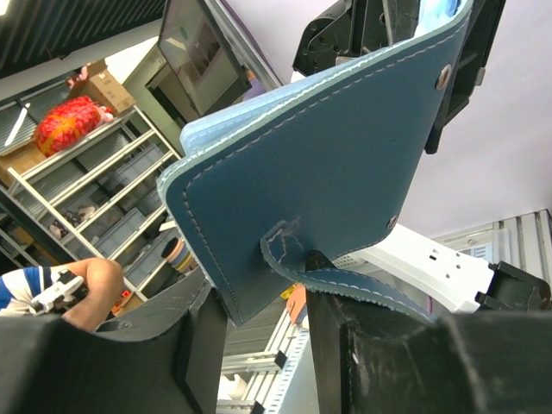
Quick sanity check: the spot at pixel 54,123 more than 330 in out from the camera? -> No.
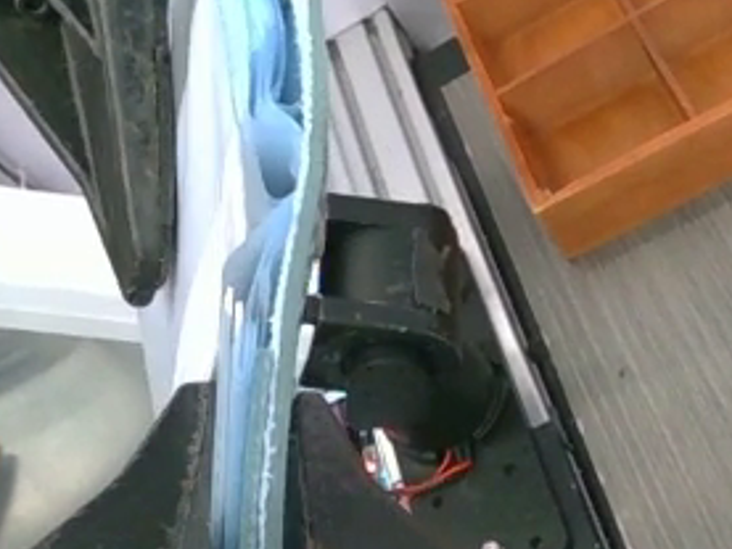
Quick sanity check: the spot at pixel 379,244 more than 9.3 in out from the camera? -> Yes.
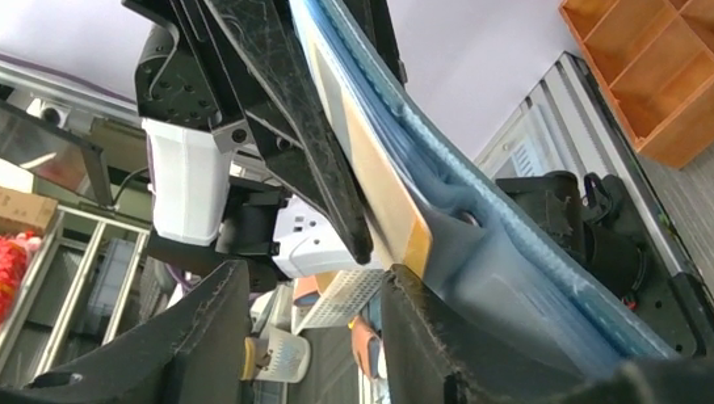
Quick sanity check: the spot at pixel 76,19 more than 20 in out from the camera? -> Yes.
